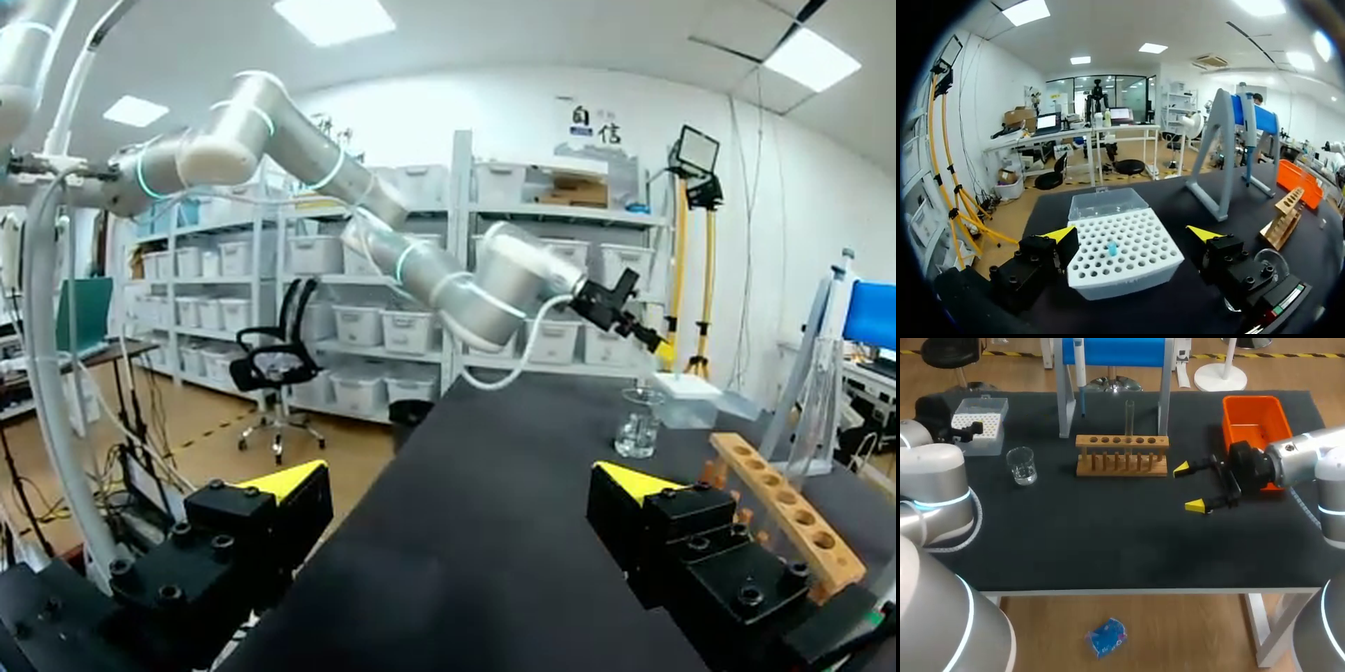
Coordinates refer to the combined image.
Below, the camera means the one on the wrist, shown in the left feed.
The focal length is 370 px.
Input: Point (738, 152) — depth?
Output: Maybe 183 cm.
Input: point (499, 514) further from lens than point (660, 428)
Return a boolean.
Output: false
Input: Now find how far point (499, 514) is from point (738, 152).
Output: Approximately 301 cm.
